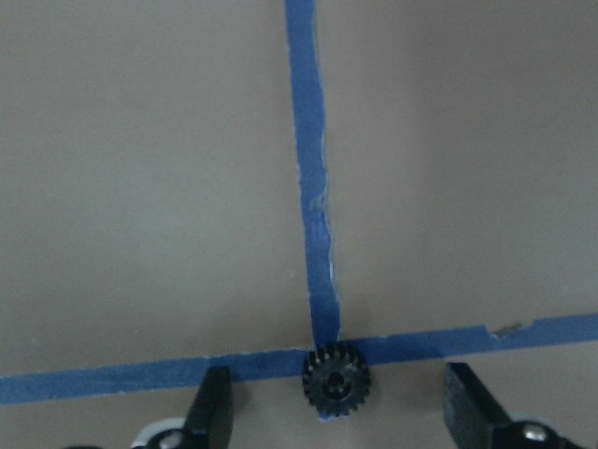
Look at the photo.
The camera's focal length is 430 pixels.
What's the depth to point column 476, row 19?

Depth: 13.7 cm.

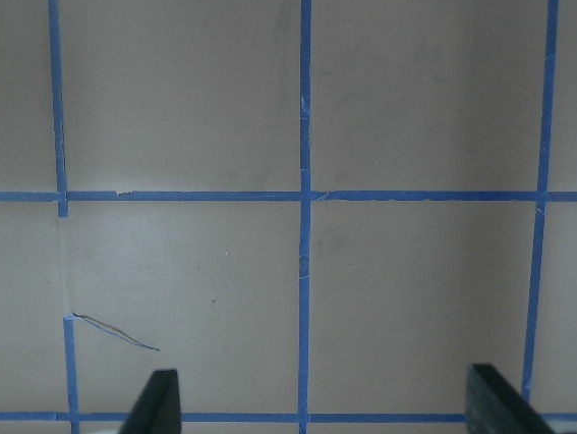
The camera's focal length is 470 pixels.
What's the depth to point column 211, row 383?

Depth: 50.6 cm.

